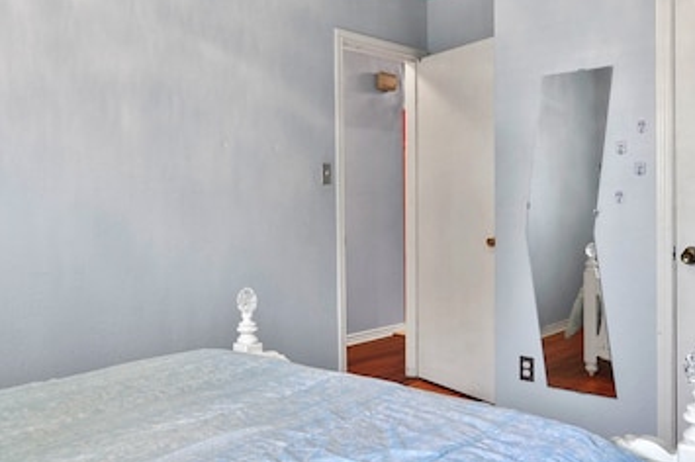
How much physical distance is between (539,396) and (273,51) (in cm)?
213

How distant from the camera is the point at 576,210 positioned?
320 centimetres

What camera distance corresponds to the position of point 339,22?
393 cm

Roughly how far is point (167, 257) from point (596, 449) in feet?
6.97

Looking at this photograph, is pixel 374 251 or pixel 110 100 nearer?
pixel 110 100

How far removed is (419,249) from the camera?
442cm

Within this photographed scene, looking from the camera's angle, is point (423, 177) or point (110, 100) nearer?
point (110, 100)

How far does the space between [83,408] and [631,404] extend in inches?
92.0

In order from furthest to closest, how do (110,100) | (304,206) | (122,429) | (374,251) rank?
(374,251) → (304,206) → (110,100) → (122,429)

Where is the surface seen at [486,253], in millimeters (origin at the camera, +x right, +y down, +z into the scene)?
(765, 118, 3984)

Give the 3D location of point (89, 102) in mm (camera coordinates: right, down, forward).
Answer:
(-1069, -530, 2744)

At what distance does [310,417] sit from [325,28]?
108 inches

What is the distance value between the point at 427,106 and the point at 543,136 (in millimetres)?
1175

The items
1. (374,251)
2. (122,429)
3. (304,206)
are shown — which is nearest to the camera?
(122,429)

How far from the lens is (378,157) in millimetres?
5589

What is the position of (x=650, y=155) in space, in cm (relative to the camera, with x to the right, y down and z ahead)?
(124, -32, 297)

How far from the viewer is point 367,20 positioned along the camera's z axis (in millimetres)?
4097

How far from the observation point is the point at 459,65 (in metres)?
4.11

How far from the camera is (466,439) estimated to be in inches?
57.2

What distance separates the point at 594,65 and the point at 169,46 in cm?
189

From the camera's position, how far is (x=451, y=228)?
419 centimetres

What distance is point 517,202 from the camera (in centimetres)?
340

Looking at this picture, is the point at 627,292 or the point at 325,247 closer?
the point at 627,292
